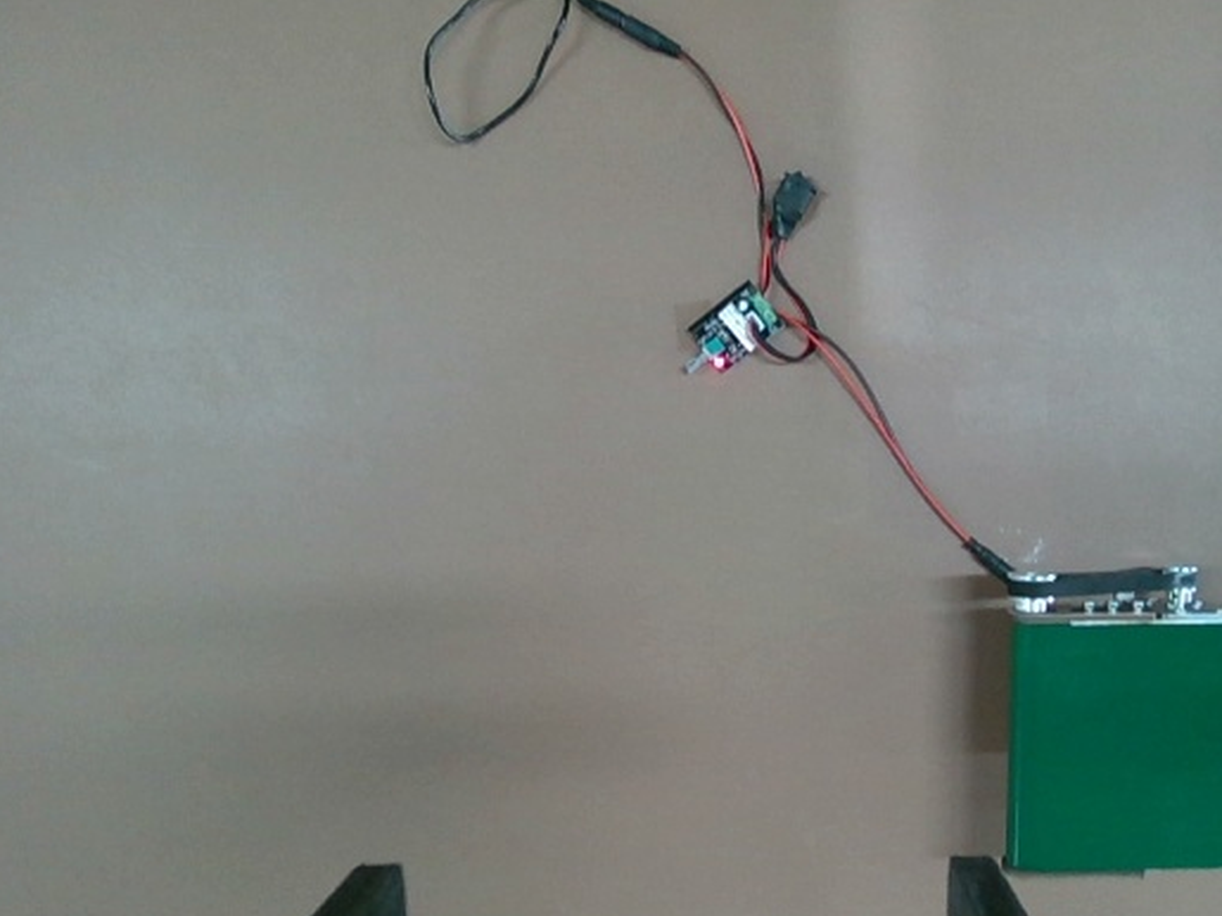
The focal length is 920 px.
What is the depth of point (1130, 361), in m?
0.581
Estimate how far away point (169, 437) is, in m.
0.580
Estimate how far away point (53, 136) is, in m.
0.559
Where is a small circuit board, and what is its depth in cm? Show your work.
Position in the image: (729, 333)
Edges: (683, 369), (768, 301)
Apparent size = sqrt((768 - 683)^2 + (369 - 301)^2) = 109 px
True size: about 6.7 cm
Distance = focal length * true size / apparent size = 920 * 6.7 / 109 = 56.6 cm
